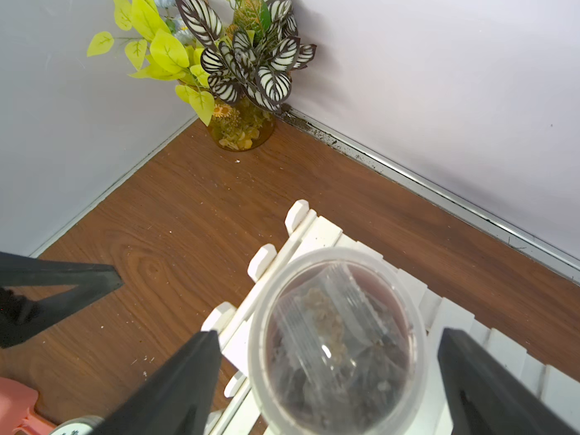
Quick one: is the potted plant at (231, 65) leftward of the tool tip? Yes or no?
Yes
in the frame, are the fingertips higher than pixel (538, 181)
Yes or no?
No
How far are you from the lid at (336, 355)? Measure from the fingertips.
11 mm
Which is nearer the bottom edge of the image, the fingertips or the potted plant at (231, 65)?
The fingertips
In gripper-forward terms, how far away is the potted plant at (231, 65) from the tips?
339 mm
